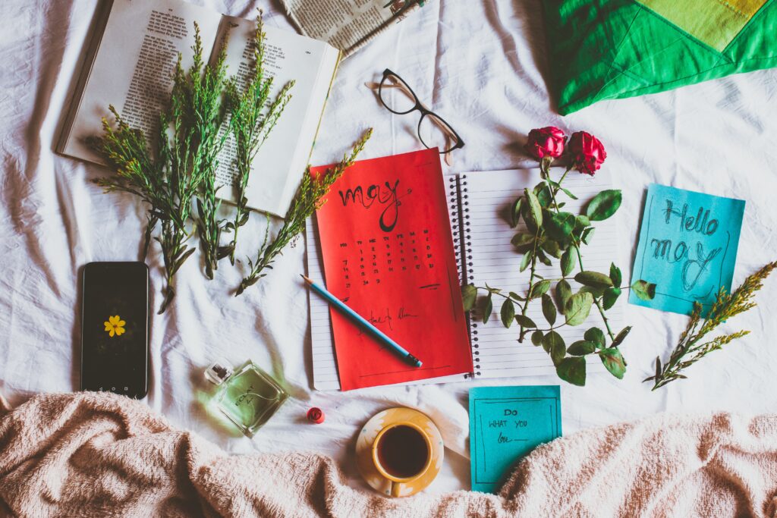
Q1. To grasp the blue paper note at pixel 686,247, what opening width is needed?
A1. 4.4 in

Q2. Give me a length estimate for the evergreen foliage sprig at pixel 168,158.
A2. 12.0 in

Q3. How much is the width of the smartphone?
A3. 2.9 in

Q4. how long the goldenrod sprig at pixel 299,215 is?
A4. 9.0 in

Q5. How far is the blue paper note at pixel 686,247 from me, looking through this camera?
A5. 31.1 in

